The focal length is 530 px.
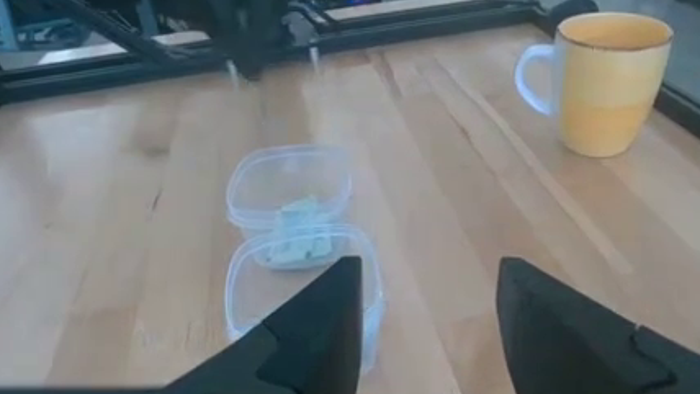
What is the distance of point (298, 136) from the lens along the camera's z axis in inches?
21.74

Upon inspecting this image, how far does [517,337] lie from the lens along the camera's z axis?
90 mm

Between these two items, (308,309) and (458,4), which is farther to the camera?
(458,4)

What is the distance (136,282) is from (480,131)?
13.33 inches

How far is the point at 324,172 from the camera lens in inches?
16.23

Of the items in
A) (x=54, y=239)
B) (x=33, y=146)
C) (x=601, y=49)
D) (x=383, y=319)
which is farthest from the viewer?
(x=33, y=146)

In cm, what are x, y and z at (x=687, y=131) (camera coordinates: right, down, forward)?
(31.9, -6.2, 47.6)

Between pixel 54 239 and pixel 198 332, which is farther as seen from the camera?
pixel 54 239

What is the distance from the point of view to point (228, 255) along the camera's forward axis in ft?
1.335

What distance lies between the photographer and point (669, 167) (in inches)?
17.10

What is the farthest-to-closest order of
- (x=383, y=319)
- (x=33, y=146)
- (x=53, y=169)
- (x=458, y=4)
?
1. (x=458, y=4)
2. (x=33, y=146)
3. (x=53, y=169)
4. (x=383, y=319)

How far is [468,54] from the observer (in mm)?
688

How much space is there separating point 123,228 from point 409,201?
242 millimetres

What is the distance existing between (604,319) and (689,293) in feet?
1.019

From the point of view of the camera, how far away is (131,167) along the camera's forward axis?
53.7 centimetres

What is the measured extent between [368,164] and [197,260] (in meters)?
0.179

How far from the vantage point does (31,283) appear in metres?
0.405

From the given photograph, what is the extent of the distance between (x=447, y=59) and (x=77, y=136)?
1.499 ft

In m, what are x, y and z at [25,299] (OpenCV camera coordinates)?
(-0.235, 0.075, 0.390)

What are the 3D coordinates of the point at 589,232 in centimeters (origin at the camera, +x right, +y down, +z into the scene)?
(17.9, 2.7, 38.0)

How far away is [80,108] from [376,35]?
40.1 centimetres

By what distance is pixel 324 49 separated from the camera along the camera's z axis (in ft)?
2.436

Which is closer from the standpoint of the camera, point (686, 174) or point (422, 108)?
point (686, 174)
